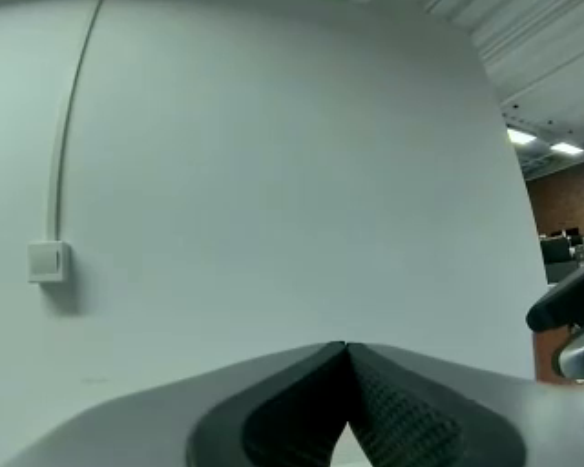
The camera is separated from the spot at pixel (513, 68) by 164.5 cm.
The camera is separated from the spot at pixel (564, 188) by 379.2 cm.
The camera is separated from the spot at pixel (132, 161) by 63.1 cm.
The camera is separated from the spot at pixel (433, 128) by 98.7 cm.
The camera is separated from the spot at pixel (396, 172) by 87.9 cm.
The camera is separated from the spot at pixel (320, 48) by 86.4 cm.
